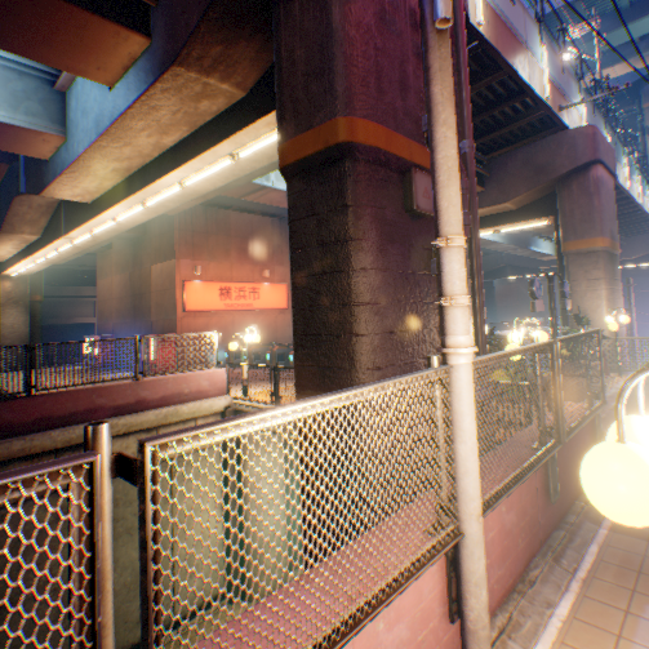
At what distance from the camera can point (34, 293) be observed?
28744mm

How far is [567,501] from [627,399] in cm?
675

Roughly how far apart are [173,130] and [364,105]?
5928 millimetres

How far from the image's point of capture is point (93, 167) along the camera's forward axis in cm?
1116

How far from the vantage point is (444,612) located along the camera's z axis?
10.3 ft

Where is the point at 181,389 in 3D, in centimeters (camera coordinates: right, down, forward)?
(-433, 189, 1308)

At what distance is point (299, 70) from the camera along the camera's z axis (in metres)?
5.31

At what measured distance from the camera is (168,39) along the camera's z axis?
6.81 meters

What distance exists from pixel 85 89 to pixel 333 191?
866 centimetres

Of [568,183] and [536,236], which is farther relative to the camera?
[536,236]

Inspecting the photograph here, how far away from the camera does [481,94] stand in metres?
12.6

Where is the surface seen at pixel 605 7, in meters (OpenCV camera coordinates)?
(20.95, -23.68, 27.74)

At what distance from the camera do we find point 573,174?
15009 mm

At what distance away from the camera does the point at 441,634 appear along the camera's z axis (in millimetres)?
3108

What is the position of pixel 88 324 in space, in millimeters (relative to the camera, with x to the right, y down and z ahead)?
(-23920, -269, 43621)

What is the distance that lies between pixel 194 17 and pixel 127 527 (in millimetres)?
12072

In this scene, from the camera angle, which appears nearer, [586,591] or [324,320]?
[586,591]

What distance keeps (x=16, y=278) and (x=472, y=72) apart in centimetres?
2962

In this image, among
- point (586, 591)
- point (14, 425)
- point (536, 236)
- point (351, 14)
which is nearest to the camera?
point (586, 591)

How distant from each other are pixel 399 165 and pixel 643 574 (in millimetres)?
5249

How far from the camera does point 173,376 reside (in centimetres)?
1292

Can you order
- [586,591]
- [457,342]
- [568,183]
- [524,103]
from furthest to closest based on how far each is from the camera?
1. [568,183]
2. [524,103]
3. [586,591]
4. [457,342]
